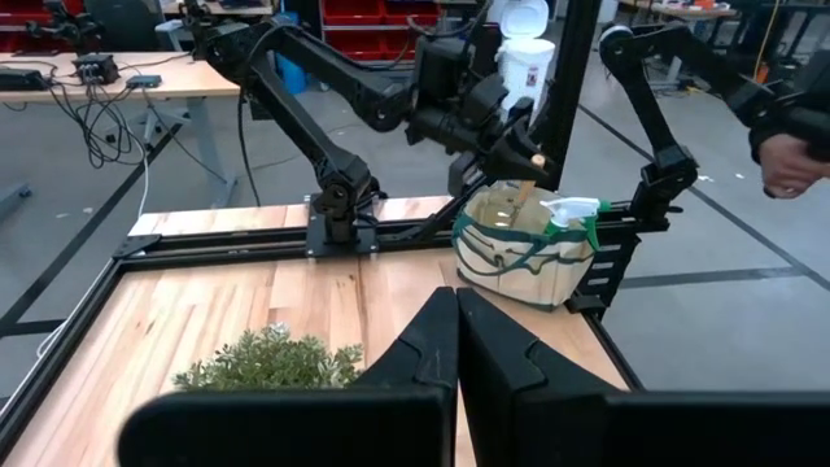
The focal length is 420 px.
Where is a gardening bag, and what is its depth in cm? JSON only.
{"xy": [527, 253], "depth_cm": 57.8}
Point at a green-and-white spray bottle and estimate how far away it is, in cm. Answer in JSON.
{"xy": [569, 213], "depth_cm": 60.1}
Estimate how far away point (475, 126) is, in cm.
53.8
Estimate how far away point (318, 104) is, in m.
4.01
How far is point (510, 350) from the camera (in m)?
0.07
